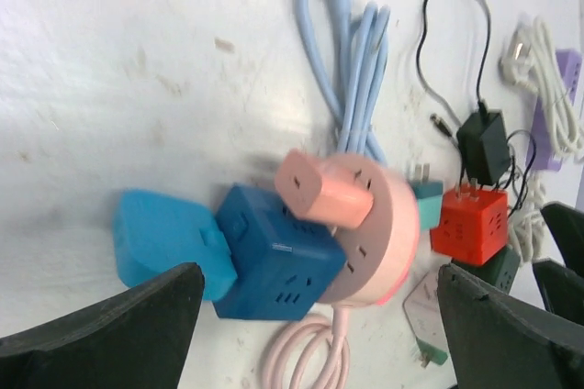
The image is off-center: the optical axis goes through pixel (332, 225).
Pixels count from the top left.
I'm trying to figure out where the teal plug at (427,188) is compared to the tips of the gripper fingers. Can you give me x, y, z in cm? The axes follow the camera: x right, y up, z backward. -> (9.3, 5.1, -21.8)
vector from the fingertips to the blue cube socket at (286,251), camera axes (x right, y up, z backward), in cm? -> (-1.8, 0.3, -5.8)
